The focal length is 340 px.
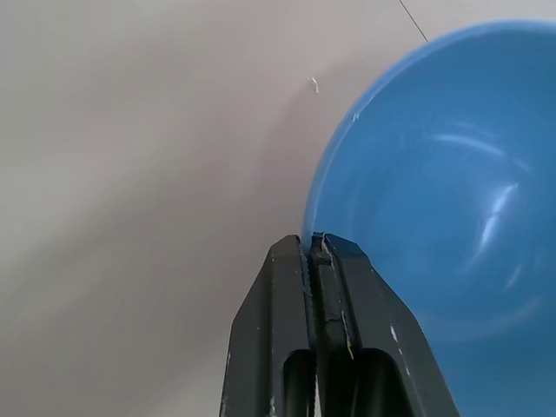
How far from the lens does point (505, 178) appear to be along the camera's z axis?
5.26 inches

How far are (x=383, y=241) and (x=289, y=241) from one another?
5.8 centimetres

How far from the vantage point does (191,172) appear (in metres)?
0.146

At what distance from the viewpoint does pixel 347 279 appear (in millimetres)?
69

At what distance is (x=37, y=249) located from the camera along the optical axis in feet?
0.400

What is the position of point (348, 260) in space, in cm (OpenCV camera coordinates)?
(1.6, 1.1, 7.4)

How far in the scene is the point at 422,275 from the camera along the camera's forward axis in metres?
0.134

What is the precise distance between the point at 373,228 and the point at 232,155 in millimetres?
69

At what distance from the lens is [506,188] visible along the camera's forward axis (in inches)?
5.28

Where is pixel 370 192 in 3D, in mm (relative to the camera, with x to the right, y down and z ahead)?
(35, -6, 125)

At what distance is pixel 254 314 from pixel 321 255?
0.023m

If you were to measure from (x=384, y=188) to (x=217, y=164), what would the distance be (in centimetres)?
7.1

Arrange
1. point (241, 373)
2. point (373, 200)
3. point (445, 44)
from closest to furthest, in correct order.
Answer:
point (241, 373) < point (445, 44) < point (373, 200)

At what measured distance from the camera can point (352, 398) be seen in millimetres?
62

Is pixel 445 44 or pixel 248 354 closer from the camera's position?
pixel 248 354

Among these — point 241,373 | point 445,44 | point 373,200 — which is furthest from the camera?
point 373,200

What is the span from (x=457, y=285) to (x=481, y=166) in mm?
48

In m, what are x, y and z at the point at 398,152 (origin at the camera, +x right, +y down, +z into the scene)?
(0.045, -0.020, 0.123)

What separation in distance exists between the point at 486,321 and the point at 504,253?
29 mm

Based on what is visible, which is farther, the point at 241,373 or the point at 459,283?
the point at 459,283

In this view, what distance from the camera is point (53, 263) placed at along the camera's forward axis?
0.404ft

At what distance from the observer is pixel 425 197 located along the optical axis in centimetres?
13.0

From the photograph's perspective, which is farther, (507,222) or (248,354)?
(507,222)
